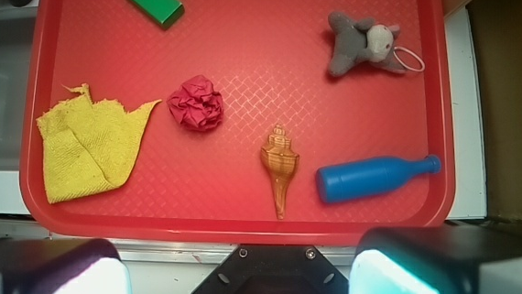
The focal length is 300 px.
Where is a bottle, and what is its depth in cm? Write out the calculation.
Pixel: (373, 176)
Endpoints: (317, 187), (441, 163)
Size in pixels = √((441 − 317)² + (187 − 163)²) = 126 px
Physical size ≈ 11.5 cm
Depth = focal length × physical size / size in pixels = 300 × 11.5 / 126 = 27.4 cm
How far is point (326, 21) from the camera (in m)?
0.304
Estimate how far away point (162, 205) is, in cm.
28.9
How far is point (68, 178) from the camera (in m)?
0.286
